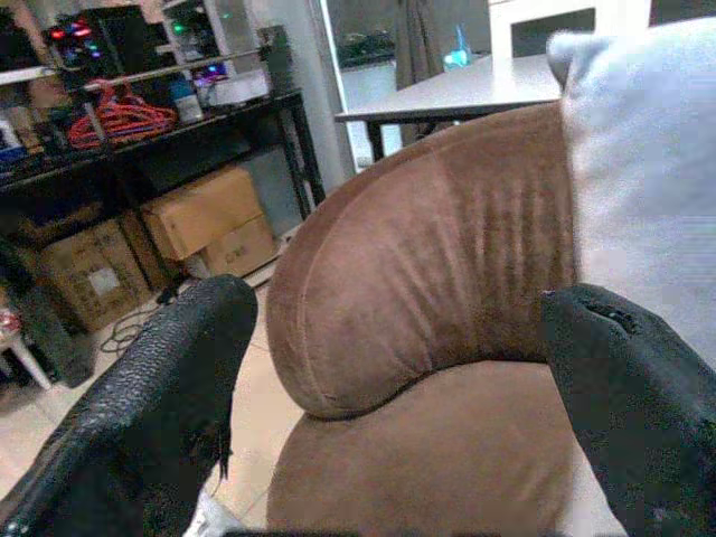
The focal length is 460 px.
1. In this image, which is closer: the surface at 601,314 or the surface at 506,157?
(1) the surface at 601,314
(2) the surface at 506,157
(1) the surface at 601,314
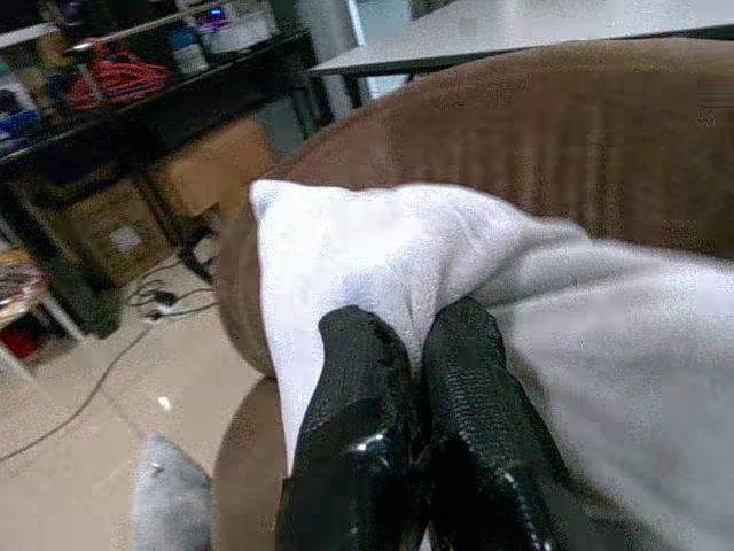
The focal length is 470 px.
2. In this image, which is closer: the surface at 273,464 or the surface at 655,341?
(1) the surface at 655,341
(2) the surface at 273,464
(1) the surface at 655,341
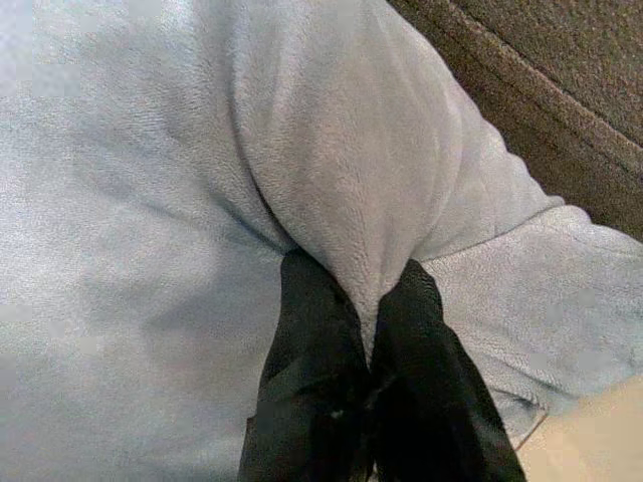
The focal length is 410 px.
3. In this image, which is closer: the surface at 31,402 or the surface at 305,155?
(1) the surface at 305,155
(2) the surface at 31,402
(1) the surface at 305,155
